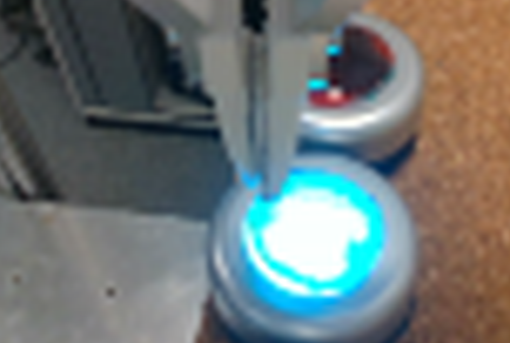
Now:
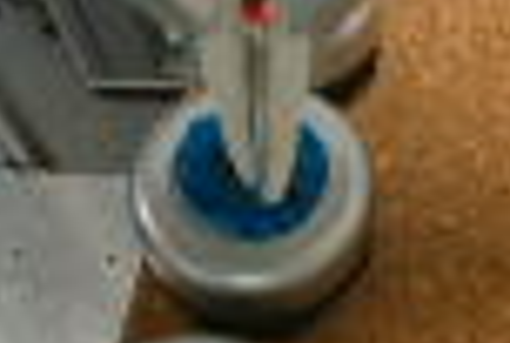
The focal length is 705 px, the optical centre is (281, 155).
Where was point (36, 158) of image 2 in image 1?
[43, 190]
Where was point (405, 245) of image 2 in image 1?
[441, 309]
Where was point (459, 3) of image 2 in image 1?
[487, 92]
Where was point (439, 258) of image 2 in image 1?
[470, 323]
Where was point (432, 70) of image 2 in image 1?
[463, 152]
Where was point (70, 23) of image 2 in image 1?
[67, 52]
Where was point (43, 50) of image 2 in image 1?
[36, 75]
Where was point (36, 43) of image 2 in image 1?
[29, 68]
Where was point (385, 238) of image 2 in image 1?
[423, 302]
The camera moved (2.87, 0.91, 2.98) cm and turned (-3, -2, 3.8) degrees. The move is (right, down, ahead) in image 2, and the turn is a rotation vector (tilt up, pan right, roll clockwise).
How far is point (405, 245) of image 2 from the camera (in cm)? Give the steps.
Match in image 1: (441, 309)
Lens distortion: small
Corrected for the turn = (441, 309) rotated by (3, 2, -3.8) degrees = (474, 260)
Parallax in x = 474 - 405 = 69 px
Pixels from centre = 474 - 281 = 193 px
Depth = (focal length · move right - pixels from centre · move ahead) / parallax = (705 · 2.87 - 193 · 2.98) / 69 = (2023.35 - 575.14) / 69 = 1448.21 / 69 = 21.0 cm
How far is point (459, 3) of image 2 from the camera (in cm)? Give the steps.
Match in image 1: (487, 92)
Lens distortion: small
Corrected for the turn = (487, 92) rotated by (3, 2, -3.8) degrees = (509, 39)
Parallax in x = 509 - 459 = 50 px
Pixels from centre = 509 - 281 = 228 px
Depth = (focal length · move right - pixels from centre · move ahead) / parallax = (705 · 2.87 - 228 · 2.98) / 50 = (2023.35 - 679.44) / 50 = 1343.91 / 50 = 26.9 cm
